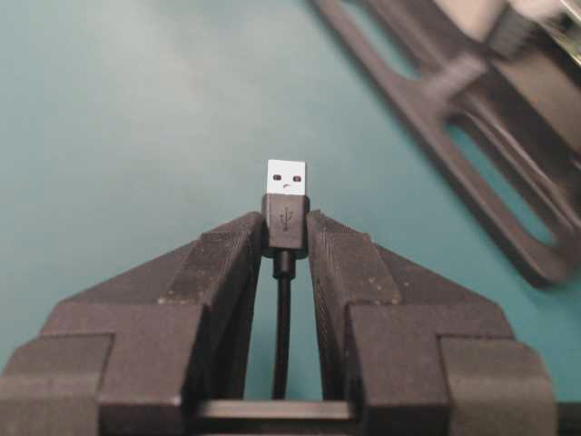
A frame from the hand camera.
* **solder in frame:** NO
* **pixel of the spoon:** not in frame
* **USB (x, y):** 286,207
